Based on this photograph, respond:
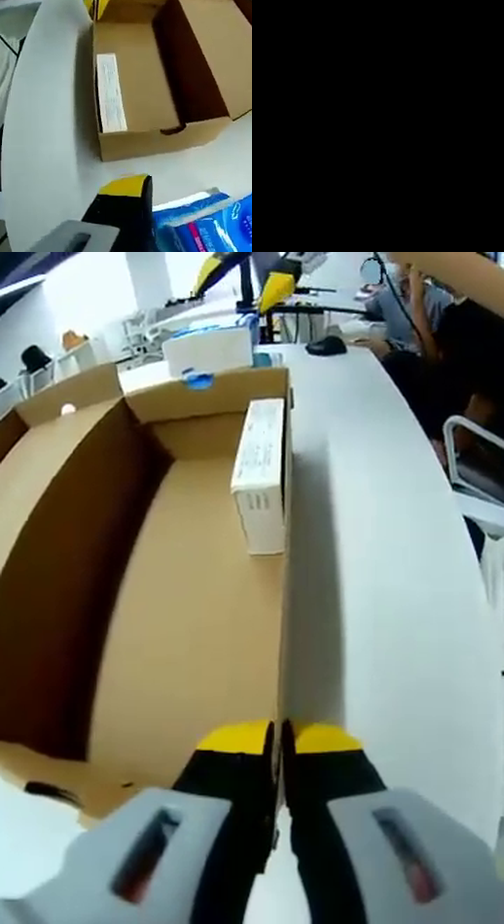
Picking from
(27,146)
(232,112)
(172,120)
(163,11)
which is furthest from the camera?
(163,11)

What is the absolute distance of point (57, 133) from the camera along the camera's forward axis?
0.29 meters

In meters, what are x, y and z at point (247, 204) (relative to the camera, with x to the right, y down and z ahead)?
(0.097, 0.074, 0.146)

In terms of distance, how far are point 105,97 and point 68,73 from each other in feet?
0.43

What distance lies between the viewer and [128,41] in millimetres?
376

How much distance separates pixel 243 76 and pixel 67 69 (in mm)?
286

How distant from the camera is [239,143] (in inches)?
12.30

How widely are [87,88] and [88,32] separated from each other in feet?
0.45

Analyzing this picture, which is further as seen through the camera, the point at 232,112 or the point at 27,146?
the point at 27,146

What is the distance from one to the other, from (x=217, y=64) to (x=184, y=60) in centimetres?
7.4

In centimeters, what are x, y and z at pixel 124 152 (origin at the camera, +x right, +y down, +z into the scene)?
(-0.2, 3.3, 25.8)

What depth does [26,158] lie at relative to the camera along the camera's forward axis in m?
0.27

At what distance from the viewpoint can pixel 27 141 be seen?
27.9cm

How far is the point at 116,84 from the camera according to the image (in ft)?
0.83

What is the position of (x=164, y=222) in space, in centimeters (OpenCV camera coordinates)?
(3.2, 10.0, 19.4)

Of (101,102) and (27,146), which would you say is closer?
(101,102)

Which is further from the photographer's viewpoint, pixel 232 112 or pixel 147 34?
pixel 147 34

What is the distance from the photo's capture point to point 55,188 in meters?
0.26

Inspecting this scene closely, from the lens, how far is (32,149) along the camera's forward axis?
0.904 ft

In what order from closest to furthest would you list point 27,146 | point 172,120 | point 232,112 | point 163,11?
point 232,112, point 27,146, point 172,120, point 163,11

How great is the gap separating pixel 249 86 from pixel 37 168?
0.32 meters

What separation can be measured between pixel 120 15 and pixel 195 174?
13.01 inches

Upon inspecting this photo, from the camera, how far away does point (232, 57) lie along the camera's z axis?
26.2 centimetres
